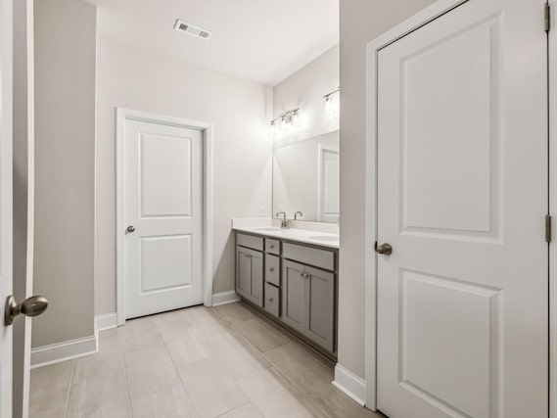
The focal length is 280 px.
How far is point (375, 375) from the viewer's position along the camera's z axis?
1.55 metres

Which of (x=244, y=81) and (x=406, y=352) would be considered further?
(x=244, y=81)

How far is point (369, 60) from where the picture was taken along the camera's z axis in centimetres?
157

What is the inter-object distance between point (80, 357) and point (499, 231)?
2769 mm

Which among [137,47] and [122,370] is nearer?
[122,370]

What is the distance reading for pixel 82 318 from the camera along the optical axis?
2211 millimetres

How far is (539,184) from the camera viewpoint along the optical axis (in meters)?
0.97

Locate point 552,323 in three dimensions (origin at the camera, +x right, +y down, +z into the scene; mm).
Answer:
(912, 381, 934)

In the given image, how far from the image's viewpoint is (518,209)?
1024 mm

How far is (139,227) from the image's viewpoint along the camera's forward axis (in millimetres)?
2907

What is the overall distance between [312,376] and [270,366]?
0.31 metres

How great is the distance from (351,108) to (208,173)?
1.96m

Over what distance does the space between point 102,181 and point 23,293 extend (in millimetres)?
2130

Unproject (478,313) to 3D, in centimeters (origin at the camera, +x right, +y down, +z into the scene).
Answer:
(81, 42, 114)

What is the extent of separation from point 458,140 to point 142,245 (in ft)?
9.32

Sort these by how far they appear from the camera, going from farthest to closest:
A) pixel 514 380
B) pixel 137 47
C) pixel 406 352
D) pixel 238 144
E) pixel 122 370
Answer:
pixel 238 144 → pixel 137 47 → pixel 122 370 → pixel 406 352 → pixel 514 380

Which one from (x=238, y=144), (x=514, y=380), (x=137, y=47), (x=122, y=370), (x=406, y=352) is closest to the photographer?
(x=514, y=380)

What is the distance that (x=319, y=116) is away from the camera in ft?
9.66

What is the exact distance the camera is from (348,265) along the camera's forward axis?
1742mm

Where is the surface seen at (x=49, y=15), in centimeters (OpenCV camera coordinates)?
(-167, -141, 210)

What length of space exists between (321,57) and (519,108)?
2285mm

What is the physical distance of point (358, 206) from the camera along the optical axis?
166 centimetres

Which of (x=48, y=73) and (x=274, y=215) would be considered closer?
(x=48, y=73)
